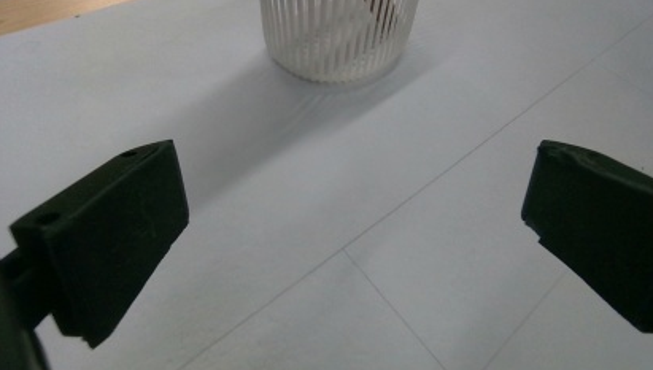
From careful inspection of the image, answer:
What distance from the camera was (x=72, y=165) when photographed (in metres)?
0.217

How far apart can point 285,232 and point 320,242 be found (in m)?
0.021

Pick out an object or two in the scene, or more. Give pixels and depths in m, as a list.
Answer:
- basket (339, 34): 0.231 m

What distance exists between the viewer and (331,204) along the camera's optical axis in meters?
0.217

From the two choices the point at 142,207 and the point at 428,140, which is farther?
the point at 428,140

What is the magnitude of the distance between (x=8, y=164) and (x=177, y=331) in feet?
0.507

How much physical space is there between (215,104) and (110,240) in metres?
0.206

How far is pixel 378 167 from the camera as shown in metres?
0.235

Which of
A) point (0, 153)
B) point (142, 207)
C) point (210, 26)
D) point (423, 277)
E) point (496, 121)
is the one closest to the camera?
point (142, 207)

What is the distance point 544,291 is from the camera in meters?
0.196

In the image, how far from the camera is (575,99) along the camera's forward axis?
28.5 cm

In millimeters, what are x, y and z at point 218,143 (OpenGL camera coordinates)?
(-73, 28, -235)

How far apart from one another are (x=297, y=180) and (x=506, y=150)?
154 millimetres

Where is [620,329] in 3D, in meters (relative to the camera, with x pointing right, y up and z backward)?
(0.163, -0.080, -0.188)

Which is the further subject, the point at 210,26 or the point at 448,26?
the point at 448,26

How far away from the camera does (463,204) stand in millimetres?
223

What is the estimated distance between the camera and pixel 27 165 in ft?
0.703

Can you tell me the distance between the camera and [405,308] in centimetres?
18.6
